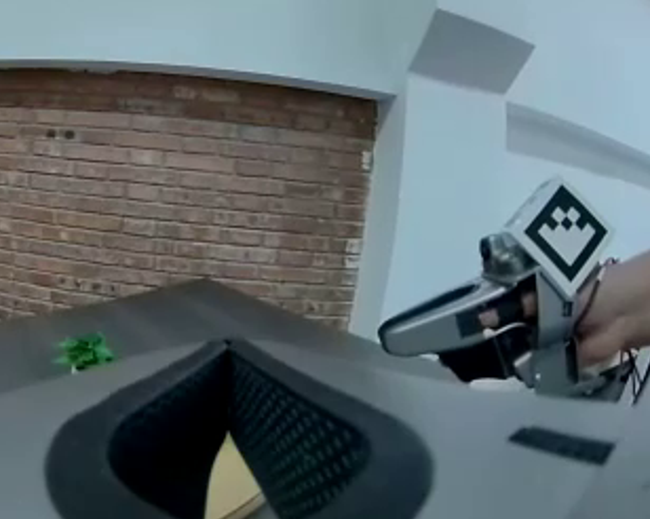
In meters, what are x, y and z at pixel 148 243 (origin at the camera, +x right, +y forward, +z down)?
(-0.573, 0.948, -0.034)

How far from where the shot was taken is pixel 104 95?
2.514 feet

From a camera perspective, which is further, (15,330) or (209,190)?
(209,190)

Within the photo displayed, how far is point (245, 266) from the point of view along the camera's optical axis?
3.538 feet

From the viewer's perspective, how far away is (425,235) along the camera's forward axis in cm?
103.7

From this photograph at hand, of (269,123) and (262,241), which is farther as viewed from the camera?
(262,241)

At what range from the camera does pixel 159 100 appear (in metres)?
0.835

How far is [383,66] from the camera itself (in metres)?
0.925

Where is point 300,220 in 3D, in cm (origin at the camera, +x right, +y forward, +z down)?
(-8.0, 109.9, -13.1)

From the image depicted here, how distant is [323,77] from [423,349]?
85.8 centimetres

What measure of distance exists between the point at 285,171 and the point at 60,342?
32.32 inches

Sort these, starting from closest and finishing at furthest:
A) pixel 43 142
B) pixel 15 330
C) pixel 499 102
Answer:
1. pixel 15 330
2. pixel 43 142
3. pixel 499 102

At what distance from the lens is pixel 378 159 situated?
108.7 cm

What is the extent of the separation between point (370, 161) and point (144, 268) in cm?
87.5

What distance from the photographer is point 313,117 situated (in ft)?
3.343

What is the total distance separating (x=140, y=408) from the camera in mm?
65

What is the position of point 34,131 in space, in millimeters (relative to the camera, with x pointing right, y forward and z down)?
(-955, 710, -397)

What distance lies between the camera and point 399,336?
27.8 centimetres

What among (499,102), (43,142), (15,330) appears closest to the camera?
(15,330)

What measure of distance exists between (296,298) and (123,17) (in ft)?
3.611

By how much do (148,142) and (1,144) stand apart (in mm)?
574

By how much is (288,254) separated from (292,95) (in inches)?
21.41

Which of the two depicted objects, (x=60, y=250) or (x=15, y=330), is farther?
(x=60, y=250)
